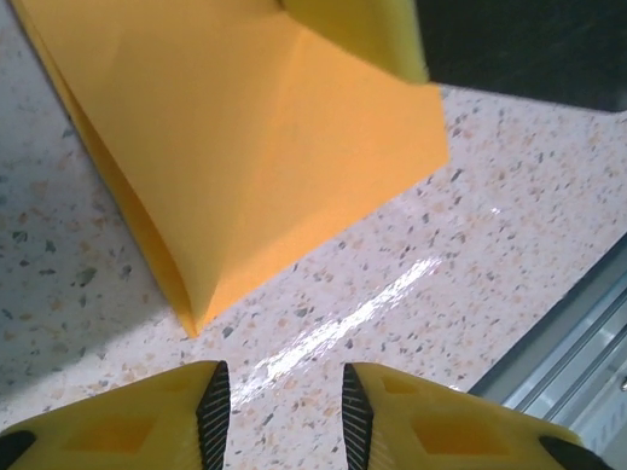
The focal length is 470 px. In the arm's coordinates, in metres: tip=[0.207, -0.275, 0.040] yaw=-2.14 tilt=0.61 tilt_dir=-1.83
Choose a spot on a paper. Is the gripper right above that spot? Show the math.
Paper: at (256, 128)
Where the gripper would land: (216, 317)
Gap right in the image ≈ 0.012 m
Gap up in the image ≈ 0.047 m
Image right, in the arm's axes = (cos(yaw), sin(yaw)) = (cos(-2.14), sin(-2.14)) = (-0.539, -0.842)
Image up, in the arm's axes = (-sin(yaw), cos(yaw)) = (0.842, -0.539)
Move = gap right × image right + gap up × image up = 0.012 × (-0.539, -0.842) + 0.047 × (0.842, -0.539) = (0.033, -0.035) m
Target = tip + move = (0.207, -0.275) + (0.033, -0.035) = (0.240, -0.310) m
Distance to move = √(0.033² + (-0.035)²) = 0.048 m
Lined up (within 0.02 m)? 0.048 ≥ 0.02, so no
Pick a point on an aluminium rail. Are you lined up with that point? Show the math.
Aluminium rail: at (605, 323)
Where the gripper would land: (216, 317)
Gap right in the image ≈ 0.230 m
Gap up in the image ≈ -0.074 m
Image right, in the arm's axes = (cos(yaw), sin(yaw)) = (cos(-2.14), sin(-2.14)) = (-0.539, -0.842)
Image up, in the arm's axes = (-sin(yaw), cos(yaw)) = (0.842, -0.539)
Move = gap right × image right + gap up × image up = 0.230 × (-0.539, -0.842) + (-0.074) × (0.842, -0.539) = (-0.186, -0.154) m
Target = tip + move = (0.207, -0.275) + (-0.186, -0.154) = (0.021, -0.429) m
Distance to move = √((-0.186)² + (-0.154)²) = 0.241 m
Lined up (within 0.02 m)? 0.241 ≥ 0.02, so no
